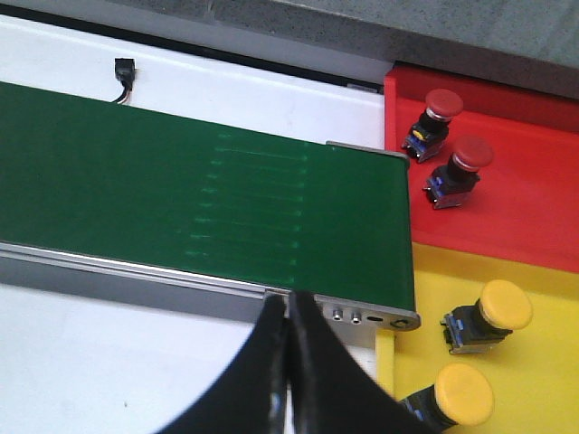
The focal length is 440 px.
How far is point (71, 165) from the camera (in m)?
0.348
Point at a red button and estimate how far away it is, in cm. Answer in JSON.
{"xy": [443, 101], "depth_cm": 44.5}
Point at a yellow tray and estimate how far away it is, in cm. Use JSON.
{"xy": [531, 370], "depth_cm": 37.4}
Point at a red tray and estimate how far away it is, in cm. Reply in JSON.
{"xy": [519, 216], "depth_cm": 46.9}
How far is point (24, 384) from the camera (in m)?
0.318
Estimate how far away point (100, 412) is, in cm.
31.5
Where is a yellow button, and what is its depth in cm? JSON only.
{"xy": [463, 392], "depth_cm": 28.2}
